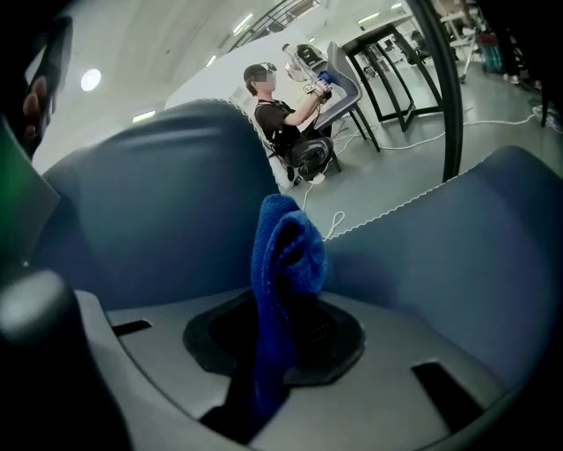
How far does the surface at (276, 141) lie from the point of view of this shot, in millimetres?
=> approx. 1068 millimeters
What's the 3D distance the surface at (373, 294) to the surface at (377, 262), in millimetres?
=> approx. 37 millimeters
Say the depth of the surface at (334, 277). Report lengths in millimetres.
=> approx. 156 millimeters
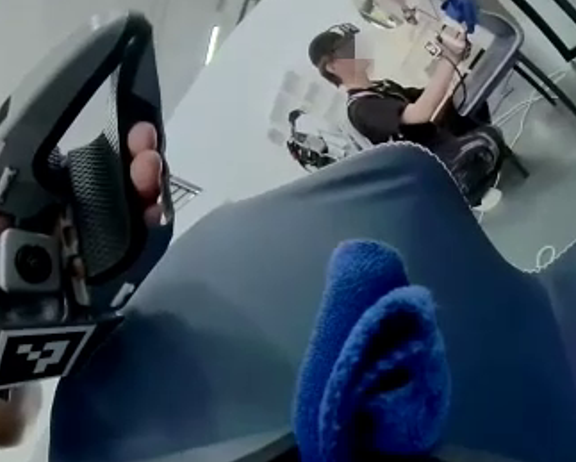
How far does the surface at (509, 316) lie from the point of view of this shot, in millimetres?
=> approx. 197 millimeters
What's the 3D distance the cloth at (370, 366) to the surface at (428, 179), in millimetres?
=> approx. 270 millimeters
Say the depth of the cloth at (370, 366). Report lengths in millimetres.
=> approx. 71 millimeters
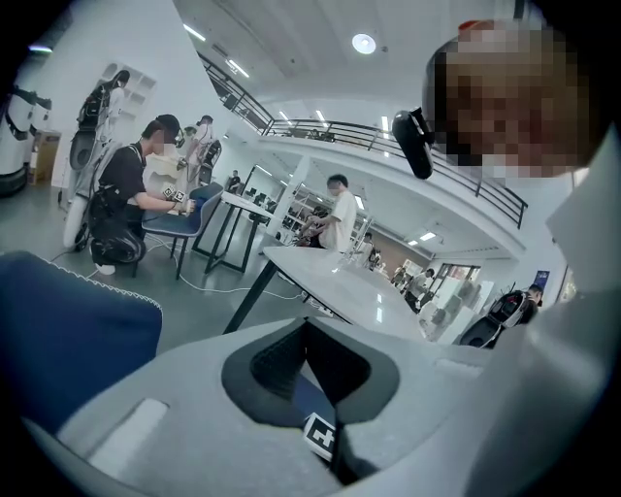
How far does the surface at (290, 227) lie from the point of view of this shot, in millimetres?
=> approx. 4455 millimeters
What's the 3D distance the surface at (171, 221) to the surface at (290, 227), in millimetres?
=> approx. 3638 millimeters
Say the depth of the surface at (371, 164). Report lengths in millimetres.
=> approx. 2853 millimeters
